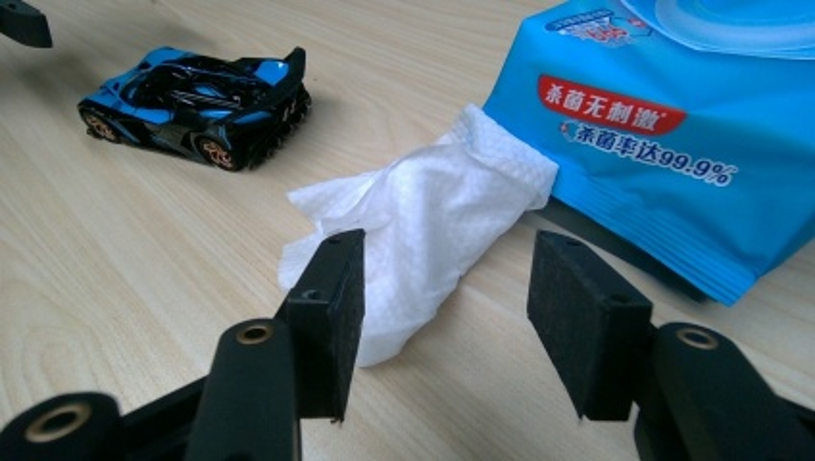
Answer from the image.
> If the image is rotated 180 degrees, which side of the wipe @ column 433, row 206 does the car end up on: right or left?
right
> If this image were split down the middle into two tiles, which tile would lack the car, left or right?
right
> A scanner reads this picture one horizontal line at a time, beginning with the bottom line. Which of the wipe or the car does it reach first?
the wipe
